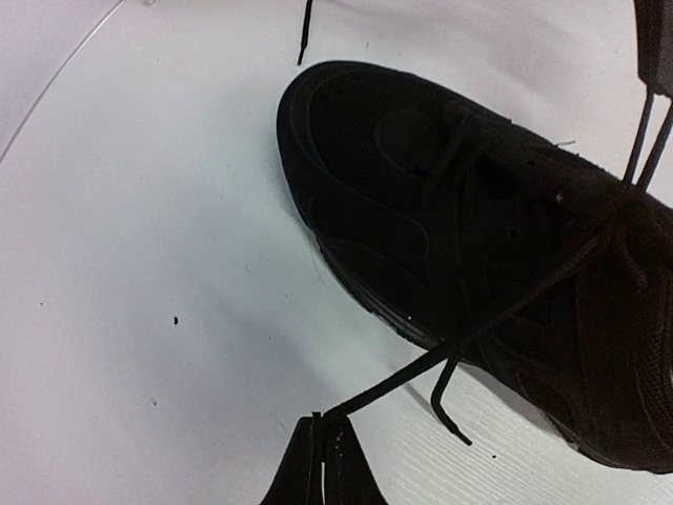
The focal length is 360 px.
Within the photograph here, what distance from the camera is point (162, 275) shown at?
8.56 inches

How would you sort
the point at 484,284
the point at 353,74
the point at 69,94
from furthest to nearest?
the point at 69,94 > the point at 353,74 > the point at 484,284

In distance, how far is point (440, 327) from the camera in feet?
0.431

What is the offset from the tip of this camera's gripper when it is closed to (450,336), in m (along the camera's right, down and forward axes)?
(0.046, -0.018, 0.034)

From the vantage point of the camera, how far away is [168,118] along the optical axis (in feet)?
0.810

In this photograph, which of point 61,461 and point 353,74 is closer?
point 353,74

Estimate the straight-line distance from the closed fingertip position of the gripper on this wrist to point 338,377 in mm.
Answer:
90

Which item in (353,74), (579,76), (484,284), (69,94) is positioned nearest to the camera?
(484,284)

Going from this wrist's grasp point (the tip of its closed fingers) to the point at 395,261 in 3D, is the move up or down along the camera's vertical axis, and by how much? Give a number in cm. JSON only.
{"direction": "up", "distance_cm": 4.6}

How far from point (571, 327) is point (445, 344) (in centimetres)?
4.8

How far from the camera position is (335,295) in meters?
0.191

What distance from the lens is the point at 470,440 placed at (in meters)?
0.159

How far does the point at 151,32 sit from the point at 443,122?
1.040 ft

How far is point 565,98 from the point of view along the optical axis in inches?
7.31

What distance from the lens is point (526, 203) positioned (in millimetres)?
106

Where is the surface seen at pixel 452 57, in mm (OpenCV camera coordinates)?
(84, -127, 208)

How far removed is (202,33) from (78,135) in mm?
152

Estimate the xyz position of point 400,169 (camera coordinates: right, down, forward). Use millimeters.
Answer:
(27, -28, 130)

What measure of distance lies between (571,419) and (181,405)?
20.9cm

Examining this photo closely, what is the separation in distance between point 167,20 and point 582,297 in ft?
1.271

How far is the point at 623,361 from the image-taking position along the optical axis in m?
0.082

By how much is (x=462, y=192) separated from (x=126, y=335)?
22.3 centimetres

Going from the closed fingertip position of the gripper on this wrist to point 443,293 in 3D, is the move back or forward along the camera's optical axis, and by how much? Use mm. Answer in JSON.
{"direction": "forward", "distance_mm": 33}

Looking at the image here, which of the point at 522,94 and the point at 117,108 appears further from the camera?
the point at 117,108

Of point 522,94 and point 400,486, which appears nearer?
point 400,486

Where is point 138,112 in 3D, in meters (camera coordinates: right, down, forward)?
(-0.159, -0.112, 0.258)

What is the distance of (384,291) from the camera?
0.478ft
